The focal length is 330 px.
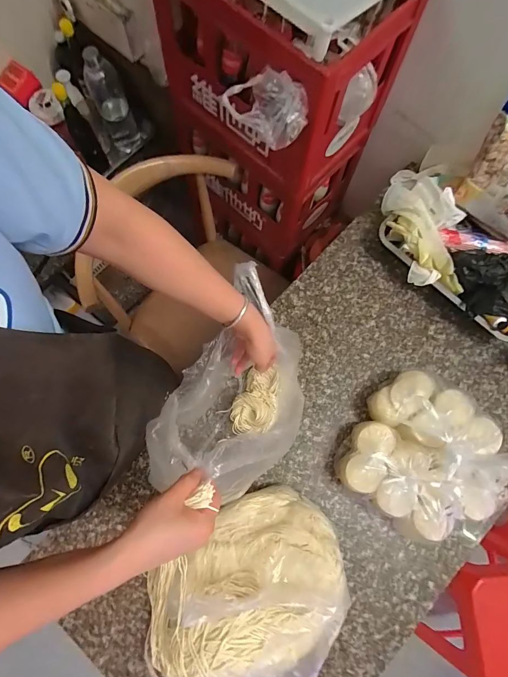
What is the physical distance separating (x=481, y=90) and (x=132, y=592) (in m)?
1.291

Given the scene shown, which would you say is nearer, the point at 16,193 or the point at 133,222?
the point at 16,193

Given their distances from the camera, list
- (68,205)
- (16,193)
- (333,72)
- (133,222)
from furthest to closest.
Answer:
(333,72)
(133,222)
(68,205)
(16,193)

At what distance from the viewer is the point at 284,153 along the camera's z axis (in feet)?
2.430

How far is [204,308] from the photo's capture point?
1.420 feet

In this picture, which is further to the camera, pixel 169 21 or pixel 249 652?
pixel 169 21

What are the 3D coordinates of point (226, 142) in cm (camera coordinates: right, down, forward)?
(-7.0, -44.1, 82.6)

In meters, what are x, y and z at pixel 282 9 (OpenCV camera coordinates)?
(0.039, -0.478, 0.560)

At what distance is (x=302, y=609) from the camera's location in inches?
17.03

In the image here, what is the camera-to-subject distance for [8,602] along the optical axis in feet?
0.762

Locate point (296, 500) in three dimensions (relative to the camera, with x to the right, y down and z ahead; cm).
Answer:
(7.2, 28.8, 53.9)

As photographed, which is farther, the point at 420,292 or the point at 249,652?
the point at 420,292

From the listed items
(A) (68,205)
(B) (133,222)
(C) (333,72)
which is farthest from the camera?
(C) (333,72)

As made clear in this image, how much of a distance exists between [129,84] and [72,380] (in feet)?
3.591

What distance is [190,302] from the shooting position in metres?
0.422

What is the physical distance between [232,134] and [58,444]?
762mm

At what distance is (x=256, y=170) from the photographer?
0.820 m

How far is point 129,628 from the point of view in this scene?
0.505m

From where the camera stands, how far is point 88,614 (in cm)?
50.9

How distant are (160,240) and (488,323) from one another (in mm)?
636

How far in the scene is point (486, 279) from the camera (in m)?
0.665

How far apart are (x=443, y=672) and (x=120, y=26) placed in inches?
95.34

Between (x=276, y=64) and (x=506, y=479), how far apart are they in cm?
78.7
